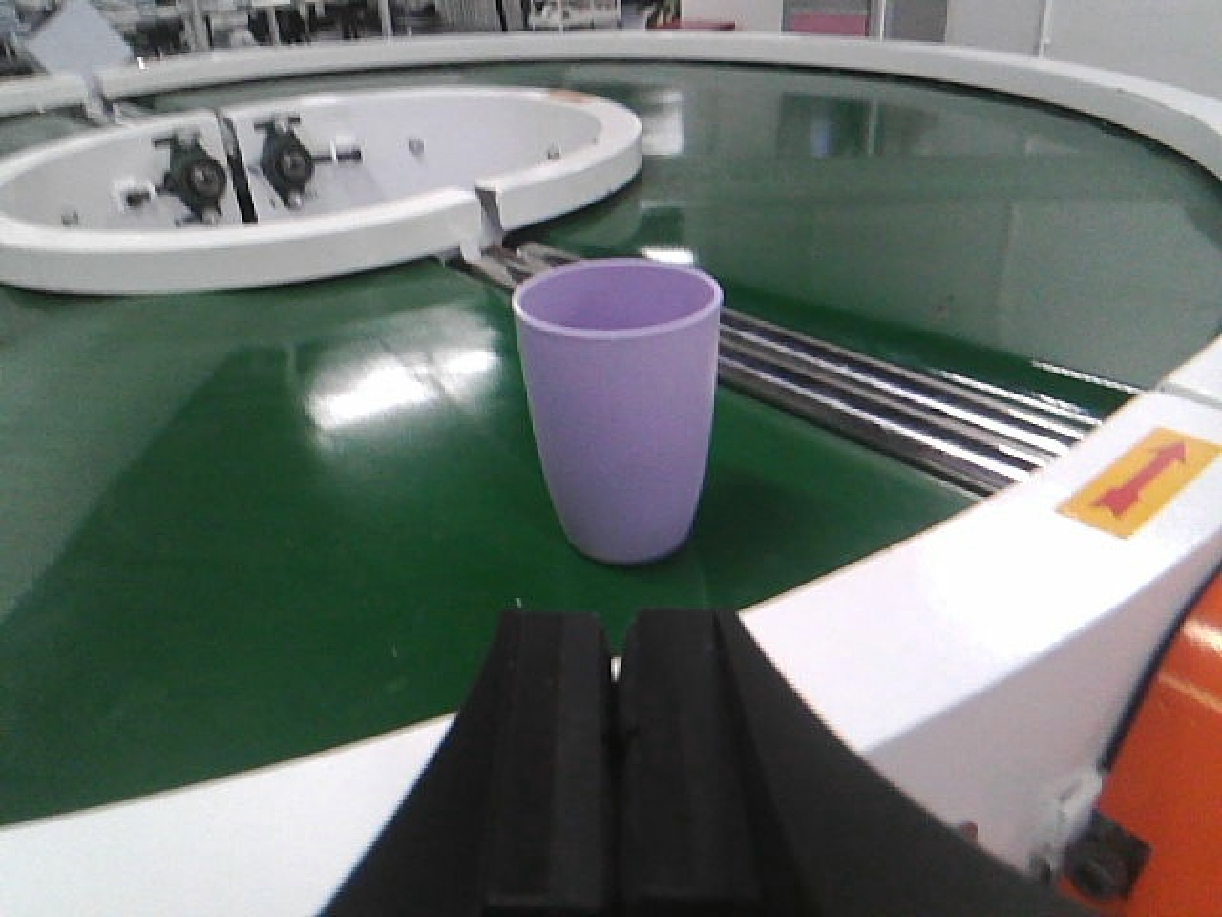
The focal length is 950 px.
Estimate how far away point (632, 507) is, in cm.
35.4
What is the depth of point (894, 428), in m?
0.47
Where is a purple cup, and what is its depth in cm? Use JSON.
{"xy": [617, 333], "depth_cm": 31.4}
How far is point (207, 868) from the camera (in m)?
0.21
